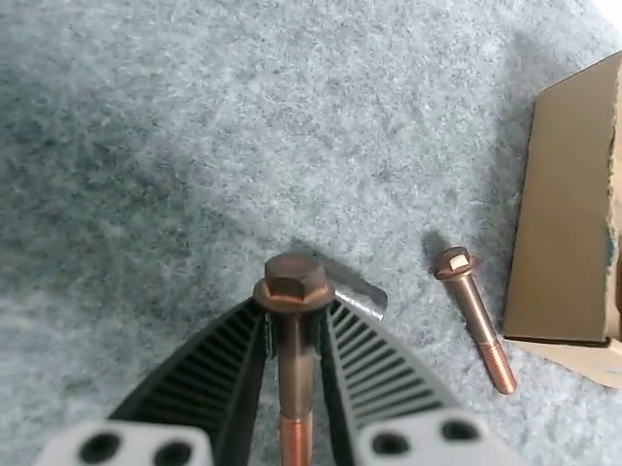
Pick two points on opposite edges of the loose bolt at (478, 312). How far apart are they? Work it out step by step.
Physical span ≈ 7.5 cm
Endpoints: (445, 250), (516, 383)
Apparent span = sqrt((516 - 445)^2 + (383 - 250)^2) = 151 px
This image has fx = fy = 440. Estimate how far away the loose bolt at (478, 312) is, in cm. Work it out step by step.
Depth = focal length * physical span / apparent span = 440 * 7.5 / 151 = 21.9 cm
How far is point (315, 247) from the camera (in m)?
0.18
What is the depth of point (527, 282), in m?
0.22
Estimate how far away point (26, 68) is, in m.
0.15
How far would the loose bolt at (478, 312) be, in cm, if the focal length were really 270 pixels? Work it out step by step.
Depth = focal length * physical span / apparent span = 270 * 7.5 / 151 = 13.4 cm
